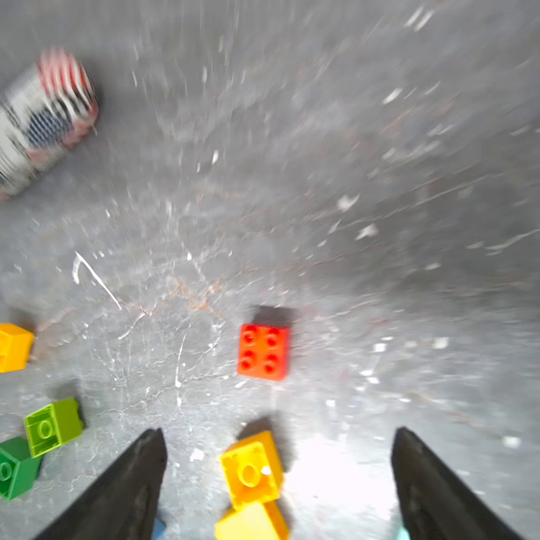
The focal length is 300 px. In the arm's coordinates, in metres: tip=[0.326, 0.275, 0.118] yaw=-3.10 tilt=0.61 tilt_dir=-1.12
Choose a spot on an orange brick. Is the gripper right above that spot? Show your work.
Orange brick: pixel (250, 469)
Where the gripper would land: (329, 366)
Gap right in the image ~ -0.049 m
Gap up in the image ~ -0.062 m
Image right, in the arm's axes = (cos(yaw), sin(yaw)) = (cos(-3.10), sin(-3.10)) = (-0.999, -0.042)
Image up, in the arm's axes = (-sin(yaw), cos(yaw)) = (0.042, -0.999)
Move = gap right * image right + gap up * image up = -0.049 * (-0.999, -0.042) + (-0.062) * (0.042, -0.999) = (0.046, 0.064) m
Goal = tip + move = (0.326, 0.275) + (0.046, 0.064) = (0.372, 0.339) m
Distance to move = sqrt(0.046**2 + 0.064**2) = 0.079 m
Lined up (within 0.02 m)? 0.079 >= 0.02, so no
